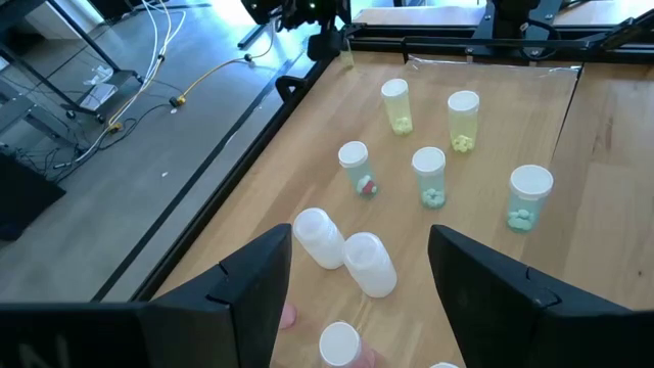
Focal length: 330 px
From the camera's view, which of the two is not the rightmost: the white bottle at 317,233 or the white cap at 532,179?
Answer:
the white bottle
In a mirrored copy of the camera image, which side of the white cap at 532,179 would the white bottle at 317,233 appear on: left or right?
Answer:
right
